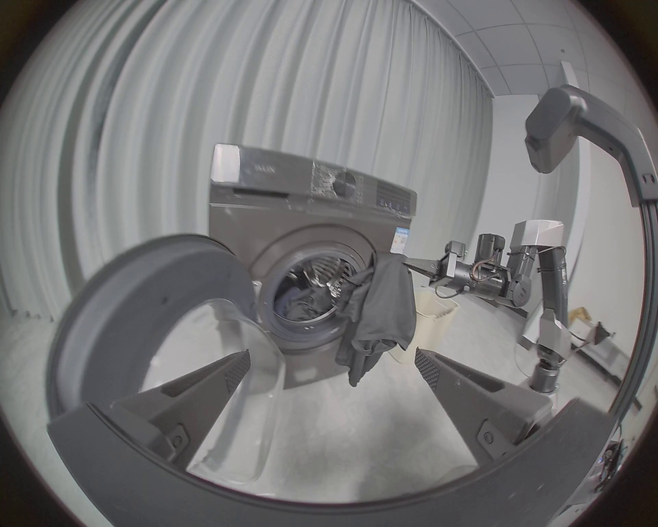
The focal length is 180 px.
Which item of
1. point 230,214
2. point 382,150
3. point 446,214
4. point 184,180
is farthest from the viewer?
point 446,214

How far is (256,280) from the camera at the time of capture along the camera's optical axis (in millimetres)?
431

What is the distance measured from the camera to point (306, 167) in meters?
0.37

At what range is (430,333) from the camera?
0.85 m

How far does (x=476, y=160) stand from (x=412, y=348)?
7.062ft

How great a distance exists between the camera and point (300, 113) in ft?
2.50

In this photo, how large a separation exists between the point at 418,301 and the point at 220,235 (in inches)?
45.56

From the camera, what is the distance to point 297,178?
1.200 ft

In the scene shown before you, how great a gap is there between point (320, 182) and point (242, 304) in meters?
0.31

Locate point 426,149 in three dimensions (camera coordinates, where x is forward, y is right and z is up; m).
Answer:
(1.163, 0.779, 0.899)

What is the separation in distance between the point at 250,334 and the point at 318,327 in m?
0.39

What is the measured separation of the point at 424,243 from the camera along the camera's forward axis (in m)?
1.58

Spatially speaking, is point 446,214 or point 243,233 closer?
point 243,233

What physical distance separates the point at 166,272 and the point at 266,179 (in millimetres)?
279

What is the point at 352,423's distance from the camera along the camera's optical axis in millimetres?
551

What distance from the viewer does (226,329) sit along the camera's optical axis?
0.21 meters

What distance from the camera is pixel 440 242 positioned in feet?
5.52

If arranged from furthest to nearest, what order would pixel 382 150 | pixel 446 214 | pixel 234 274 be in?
pixel 446 214 → pixel 382 150 → pixel 234 274

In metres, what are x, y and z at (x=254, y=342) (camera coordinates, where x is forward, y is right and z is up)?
(0.279, -0.130, -0.138)

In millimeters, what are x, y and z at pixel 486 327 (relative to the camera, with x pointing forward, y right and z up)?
(1328, 1552, -643)

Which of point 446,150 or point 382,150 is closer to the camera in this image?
point 382,150

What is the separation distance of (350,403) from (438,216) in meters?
1.67

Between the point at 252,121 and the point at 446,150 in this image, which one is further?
the point at 446,150
